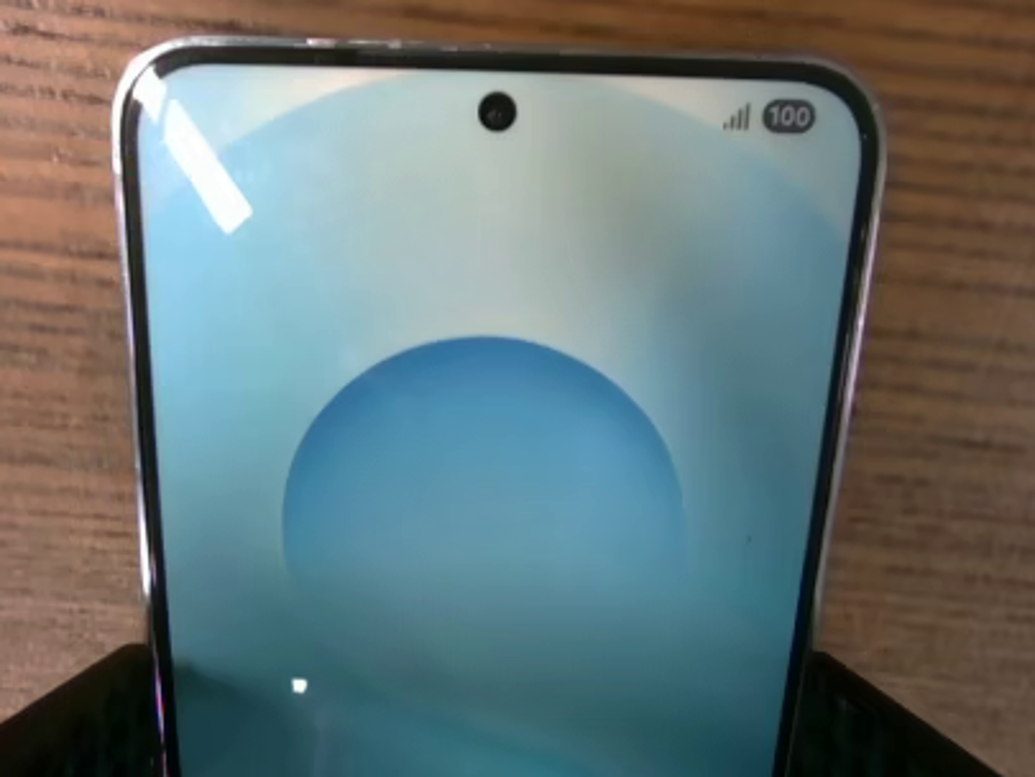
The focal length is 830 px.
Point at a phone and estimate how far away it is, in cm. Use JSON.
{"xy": [497, 256], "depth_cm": 7.6}
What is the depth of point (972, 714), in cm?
9.9
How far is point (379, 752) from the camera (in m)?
0.088
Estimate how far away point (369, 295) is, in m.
0.077
